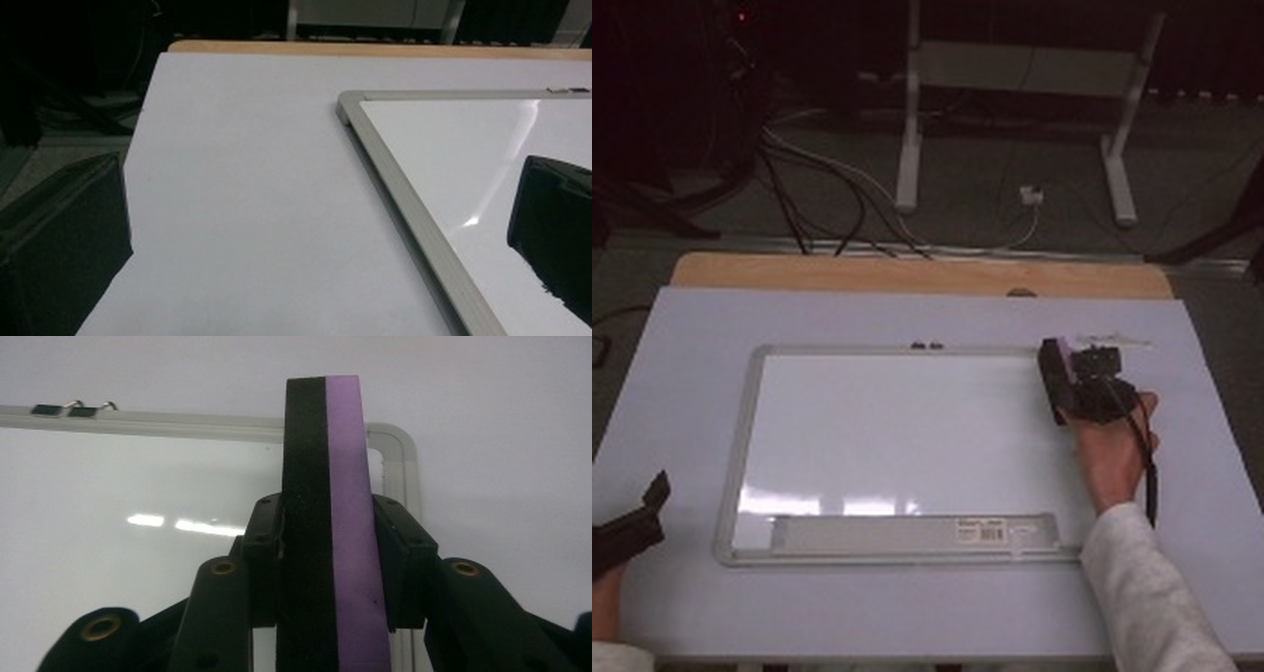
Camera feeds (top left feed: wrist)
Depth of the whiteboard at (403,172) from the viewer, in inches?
10.5 inches

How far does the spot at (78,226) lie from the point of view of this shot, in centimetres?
6.8 centimetres

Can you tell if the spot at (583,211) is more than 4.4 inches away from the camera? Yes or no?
no

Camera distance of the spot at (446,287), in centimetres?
19.4 centimetres

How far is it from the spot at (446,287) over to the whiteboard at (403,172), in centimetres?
9.2 centimetres

